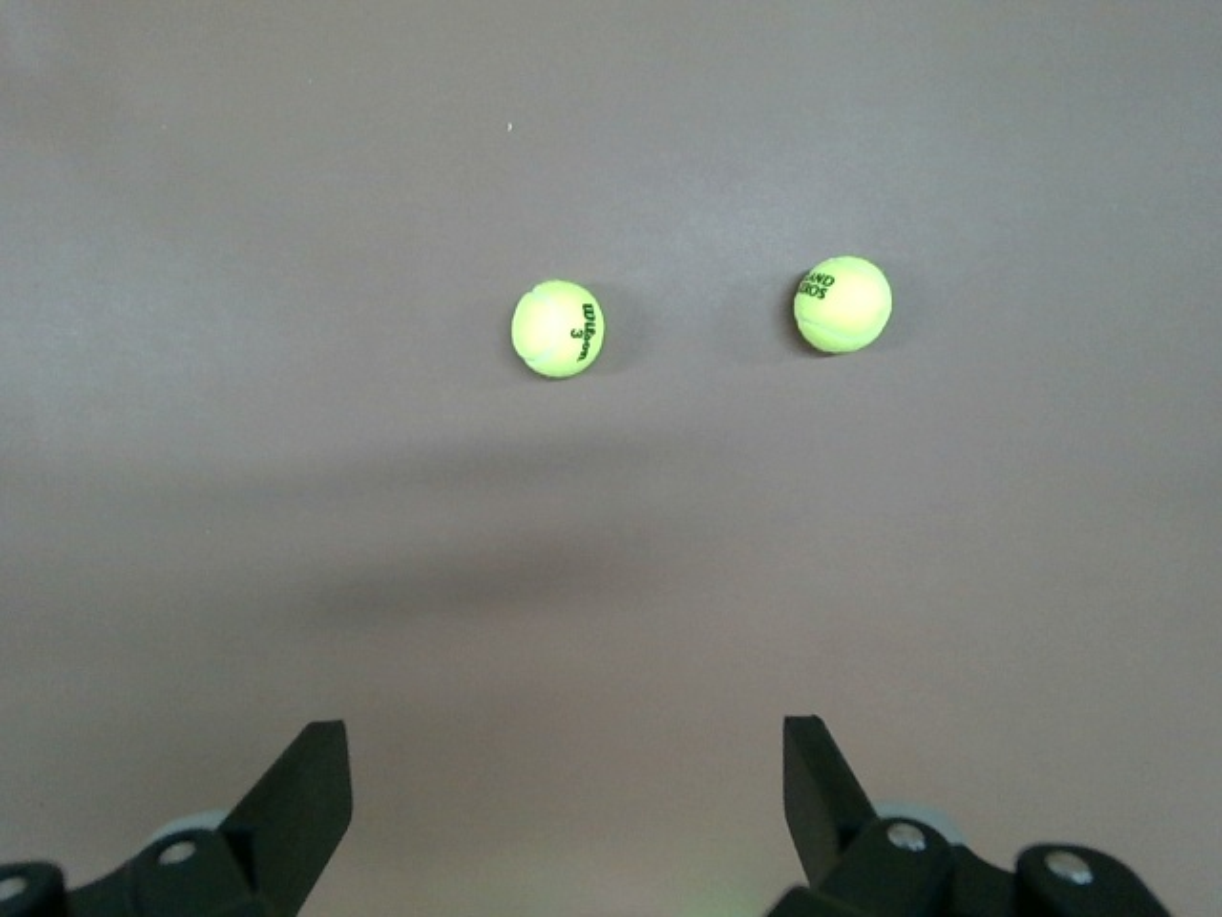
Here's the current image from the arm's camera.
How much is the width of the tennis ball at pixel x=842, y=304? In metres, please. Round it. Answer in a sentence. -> The width of the tennis ball at pixel x=842, y=304 is 0.06 m.
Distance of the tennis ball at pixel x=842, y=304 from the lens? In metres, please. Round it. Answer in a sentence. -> By my estimate, the tennis ball at pixel x=842, y=304 is 0.51 m from the camera.
